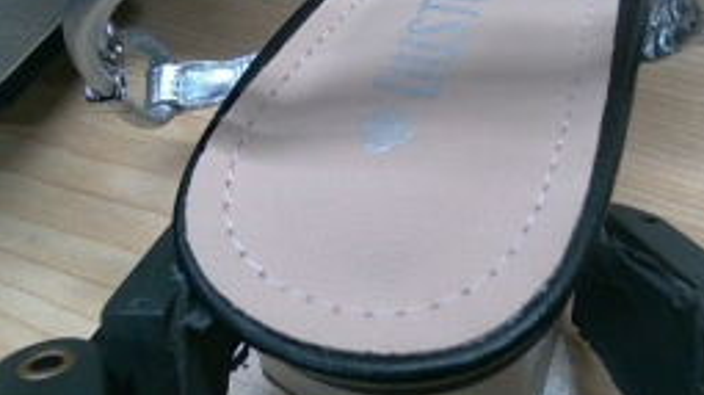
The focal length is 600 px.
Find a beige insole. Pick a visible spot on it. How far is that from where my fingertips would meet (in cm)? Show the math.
Where the fingertips would meet: at (407, 243), depth ≈ 11.2 cm
Beige insole: at (387, 189), depth ≈ 6.9 cm
Ahead = object depth − fingertip depth = 6.9 − 11.2 = -4.3 cm
Right of the fingertips ≈ -0.6 cm
Down from the fingertips ≈ -0.9 cm
Distance = √(ahead² + right² + down²) = √((-4.3)² + (-0.6)² + (-0.9)²) = 4.4 cm
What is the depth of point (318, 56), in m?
0.085
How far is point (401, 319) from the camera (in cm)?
5.9
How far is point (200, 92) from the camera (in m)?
0.121
